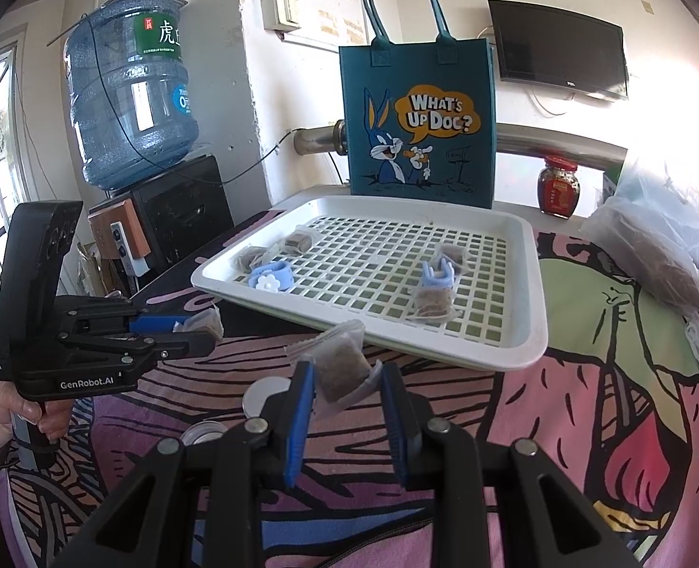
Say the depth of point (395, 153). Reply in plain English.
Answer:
Roughly 46.8cm.
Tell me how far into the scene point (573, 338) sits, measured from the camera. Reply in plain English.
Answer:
About 18.9cm from the camera.
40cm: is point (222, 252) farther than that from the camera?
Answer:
no
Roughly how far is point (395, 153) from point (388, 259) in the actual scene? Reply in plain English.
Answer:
approx 26.1cm
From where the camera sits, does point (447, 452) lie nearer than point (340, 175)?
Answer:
yes
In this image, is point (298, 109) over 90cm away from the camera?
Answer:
no
